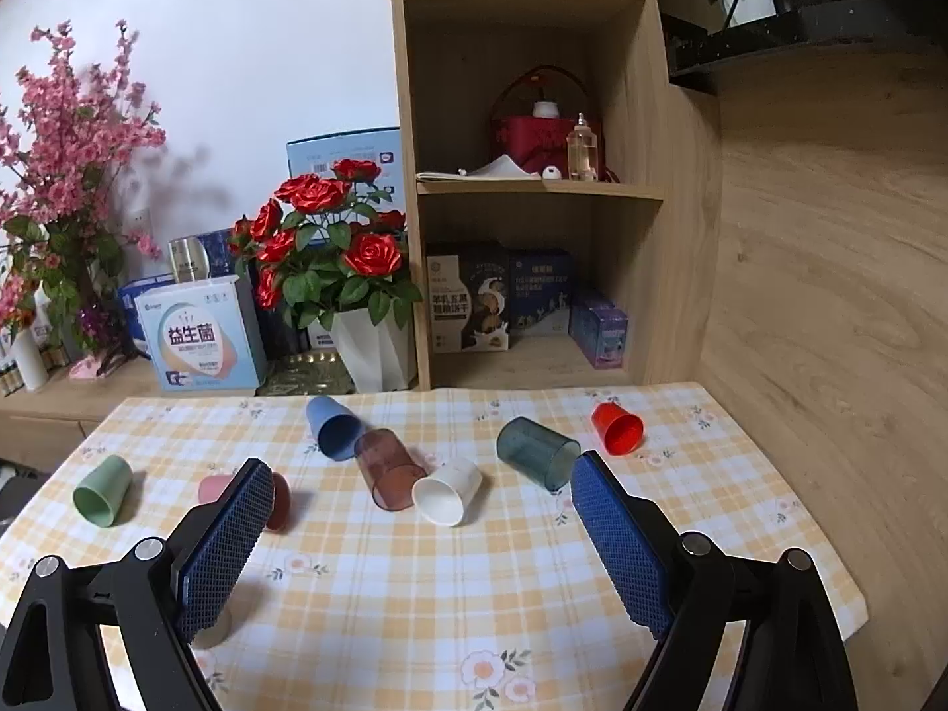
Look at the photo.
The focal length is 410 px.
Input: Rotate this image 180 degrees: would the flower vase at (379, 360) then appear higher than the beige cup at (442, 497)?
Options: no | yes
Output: no
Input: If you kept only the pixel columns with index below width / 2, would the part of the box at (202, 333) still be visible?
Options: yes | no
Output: yes
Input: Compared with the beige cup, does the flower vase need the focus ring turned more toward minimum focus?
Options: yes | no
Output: no
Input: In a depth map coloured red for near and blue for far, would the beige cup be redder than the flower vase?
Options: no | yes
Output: yes
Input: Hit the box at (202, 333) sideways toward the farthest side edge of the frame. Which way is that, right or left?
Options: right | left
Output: right
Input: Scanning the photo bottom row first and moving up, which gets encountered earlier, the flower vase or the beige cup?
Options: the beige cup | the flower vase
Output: the beige cup
